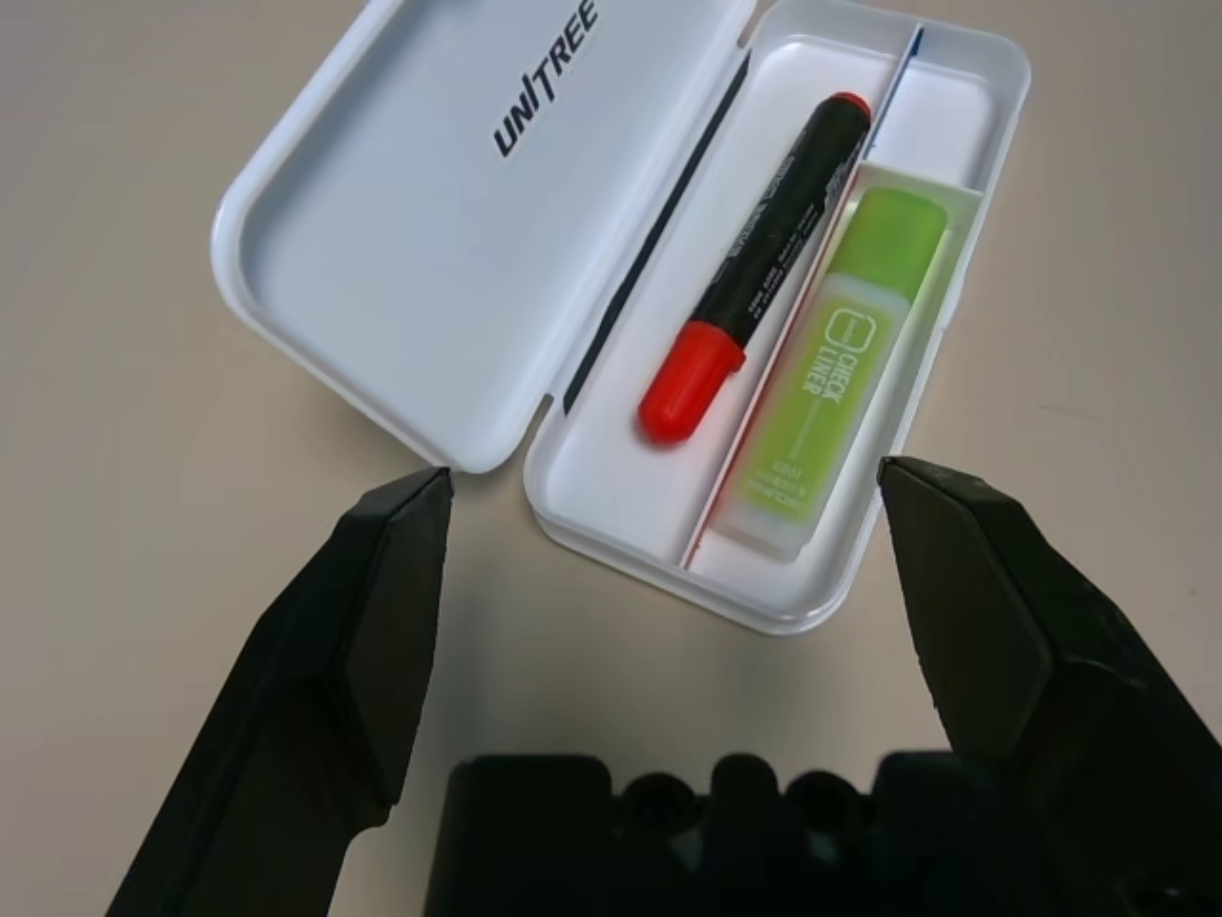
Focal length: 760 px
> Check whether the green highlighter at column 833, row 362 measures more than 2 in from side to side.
no
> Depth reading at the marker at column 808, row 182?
about 8.6 in
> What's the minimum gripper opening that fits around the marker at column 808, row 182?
about 0.7 in
